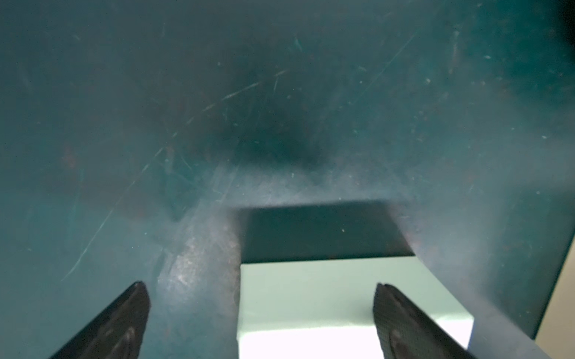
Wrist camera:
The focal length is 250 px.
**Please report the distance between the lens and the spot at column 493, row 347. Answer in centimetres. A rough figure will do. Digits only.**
17

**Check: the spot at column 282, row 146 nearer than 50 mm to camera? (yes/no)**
No

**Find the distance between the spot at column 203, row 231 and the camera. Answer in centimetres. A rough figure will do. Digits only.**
12

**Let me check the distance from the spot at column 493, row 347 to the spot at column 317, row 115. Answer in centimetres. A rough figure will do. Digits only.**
17

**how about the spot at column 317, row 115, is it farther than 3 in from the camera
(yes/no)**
Yes

